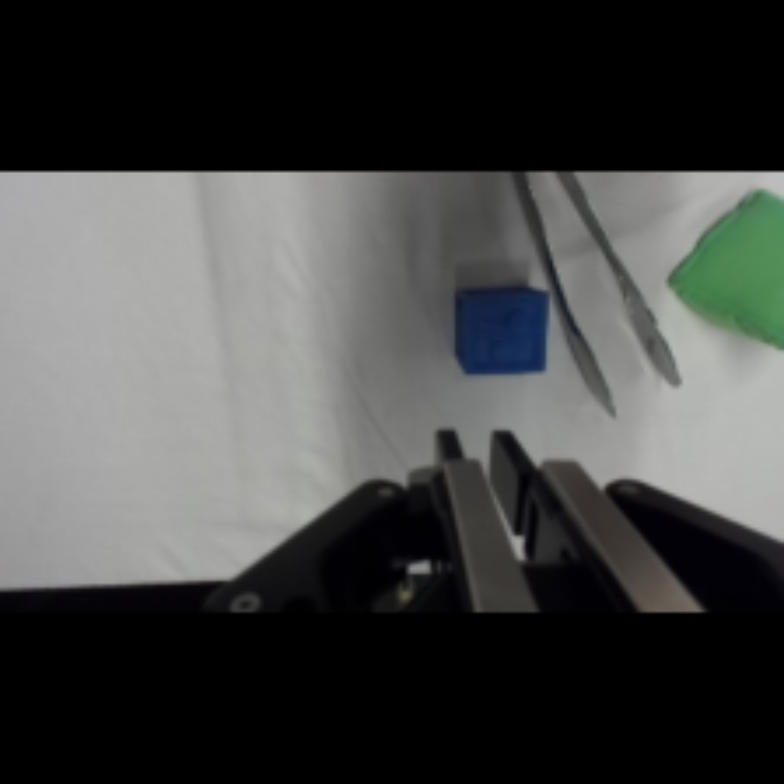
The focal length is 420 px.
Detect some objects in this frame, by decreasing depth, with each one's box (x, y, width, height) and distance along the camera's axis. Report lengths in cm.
- metal tongs: [511, 172, 171, 244], 33.2 cm
- green cloth: [668, 192, 116, 158], 30.8 cm
- blue cube: [455, 287, 95, 87], 29.4 cm

